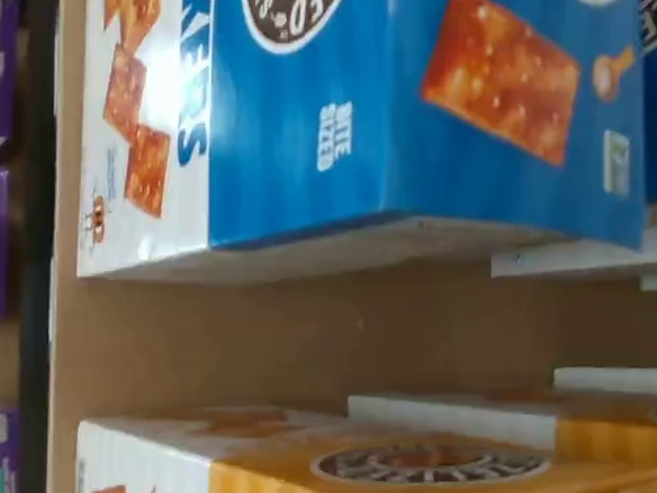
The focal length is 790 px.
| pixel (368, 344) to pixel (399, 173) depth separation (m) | 0.250 |
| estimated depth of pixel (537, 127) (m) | 0.155 |
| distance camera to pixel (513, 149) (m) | 0.152 |
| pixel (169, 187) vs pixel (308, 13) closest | pixel (308, 13) |
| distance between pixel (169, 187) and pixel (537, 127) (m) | 0.118 |
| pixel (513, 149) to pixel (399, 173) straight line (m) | 0.025 |
